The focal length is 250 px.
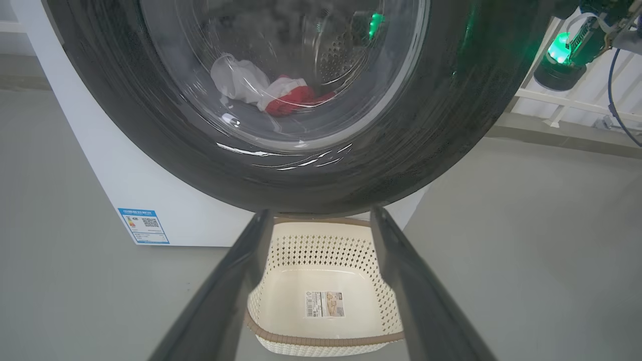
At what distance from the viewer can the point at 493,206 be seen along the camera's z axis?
872 mm

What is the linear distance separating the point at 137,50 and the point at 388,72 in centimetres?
31.7

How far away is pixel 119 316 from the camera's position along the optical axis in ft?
1.457

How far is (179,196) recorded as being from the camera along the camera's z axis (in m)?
0.444

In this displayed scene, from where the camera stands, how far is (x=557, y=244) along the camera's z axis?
764 mm

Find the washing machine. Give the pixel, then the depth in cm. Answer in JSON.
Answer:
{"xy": [100, 140], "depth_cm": 35.8}

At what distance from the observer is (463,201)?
870 mm

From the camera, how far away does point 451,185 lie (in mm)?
933

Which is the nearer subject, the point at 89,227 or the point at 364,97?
the point at 364,97

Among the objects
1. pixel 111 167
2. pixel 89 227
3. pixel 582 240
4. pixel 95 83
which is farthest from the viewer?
pixel 582 240

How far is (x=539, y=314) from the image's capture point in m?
0.572

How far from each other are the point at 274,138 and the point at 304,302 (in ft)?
1.133

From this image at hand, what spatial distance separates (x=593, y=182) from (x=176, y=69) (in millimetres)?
1727

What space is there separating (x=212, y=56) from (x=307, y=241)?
0.390 metres

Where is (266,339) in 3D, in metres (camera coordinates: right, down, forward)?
(-0.073, 0.195, 0.321)

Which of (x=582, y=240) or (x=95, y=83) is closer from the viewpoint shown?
(x=95, y=83)

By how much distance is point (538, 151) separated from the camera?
131.4cm

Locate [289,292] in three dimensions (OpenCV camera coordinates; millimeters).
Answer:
(-69, 215, 528)
